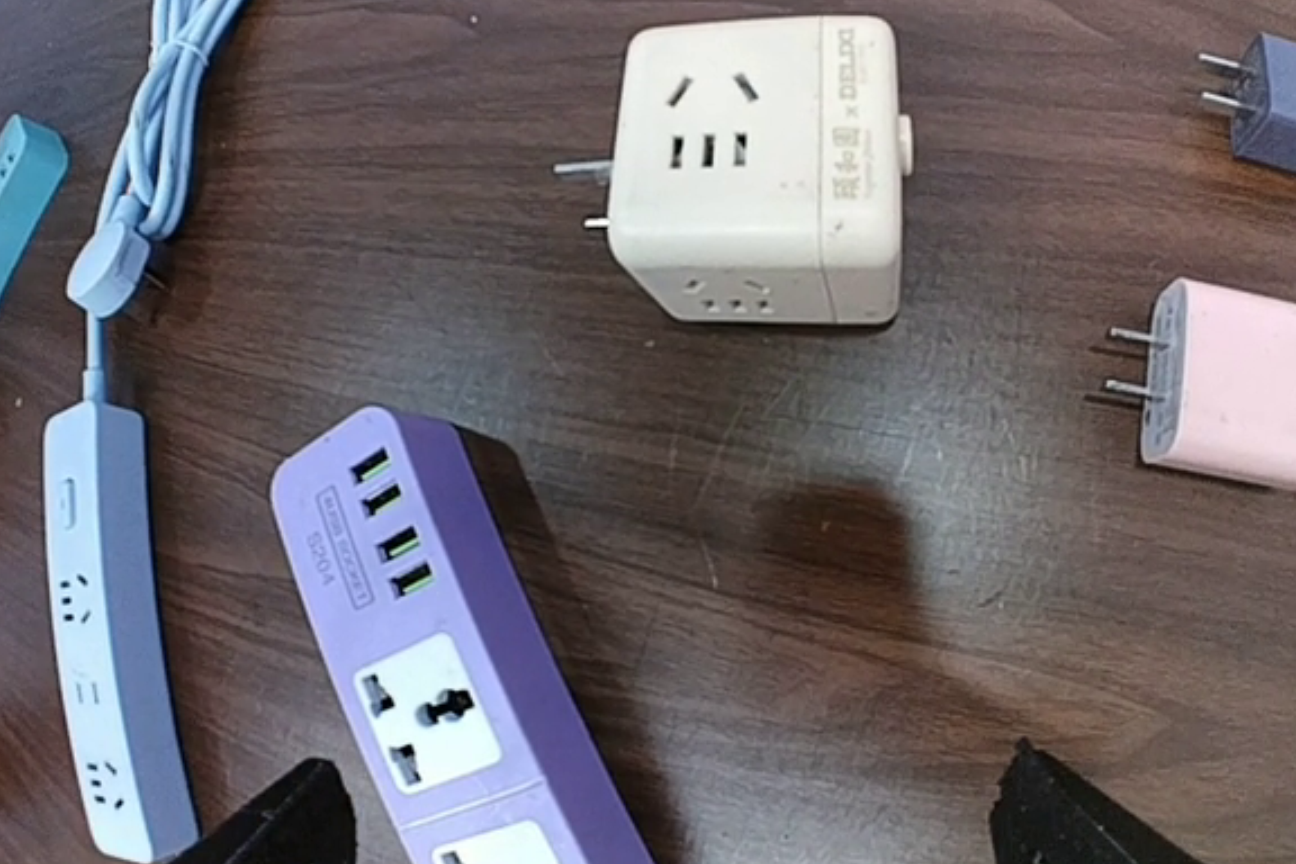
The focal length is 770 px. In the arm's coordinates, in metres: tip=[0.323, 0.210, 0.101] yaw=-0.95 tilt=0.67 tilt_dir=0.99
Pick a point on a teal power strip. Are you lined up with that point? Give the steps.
Teal power strip: at (25, 169)
Going straight down, the gripper lands at: (780, 699)
Gap right in the picture ~ -0.378 m
Gap up in the picture ~ 0.229 m
Picture right, in the arm's axes = (cos(yaw), sin(yaw)) = (cos(-0.95), sin(-0.95)) = (0.582, -0.813)
Picture up, in the arm's axes = (-sin(yaw), cos(yaw)) = (0.813, 0.582)
Move = gap right * picture right + gap up * picture up = -0.378 * (0.582, -0.813) + 0.229 * (0.813, 0.582) = (-0.034, 0.441) m
Goal = tip + move = (0.323, 0.210) + (-0.034, 0.441) = (0.289, 0.651) m
Length of the move = sqrt((-0.034)**2 + 0.441**2) = 0.442 m
Lined up (within 0.02 m)? 0.442 >= 0.02, so no
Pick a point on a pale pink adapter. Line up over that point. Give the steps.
Pale pink adapter: at (1240, 390)
Going straight down, the gripper lands at: (780, 699)
Gap right in the picture ~ 0.111 m
Gap up in the picture ~ 0.063 m
Picture right, in the arm's axes = (cos(yaw), sin(yaw)) = (cos(-0.95), sin(-0.95)) = (0.582, -0.813)
Picture up, in the arm's axes = (-sin(yaw), cos(yaw)) = (0.813, 0.582)
Move = gap right * picture right + gap up * picture up = 0.111 * (0.582, -0.813) + 0.063 * (0.813, 0.582) = (0.116, -0.054) m
Goal = tip + move = (0.323, 0.210) + (0.116, -0.054) = (0.439, 0.156) m
Length of the move = sqrt(0.116**2 + (-0.054)**2) = 0.128 m
Lined up before the move (within 0.02 m)? 0.128 >= 0.02, so no
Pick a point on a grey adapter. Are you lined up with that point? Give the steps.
Grey adapter: at (1294, 97)
Going straight down, the gripper lands at: (780, 699)
Gap right in the picture ~ 0.148 m
Gap up in the picture ~ 0.135 m
Picture right, in the arm's axes = (cos(yaw), sin(yaw)) = (cos(-0.95), sin(-0.95)) = (0.582, -0.813)
Picture up, in the arm's axes = (-sin(yaw), cos(yaw)) = (0.813, 0.582)
Move = gap right * picture right + gap up * picture up = 0.148 * (0.582, -0.813) + 0.135 * (0.813, 0.582) = (0.196, -0.042) m
Goal = tip + move = (0.323, 0.210) + (0.196, -0.042) = (0.519, 0.168) m
Length of the move = sqrt(0.196**2 + (-0.042)**2) = 0.200 m
Lined up (within 0.02 m)? 0.200 >= 0.02, so no
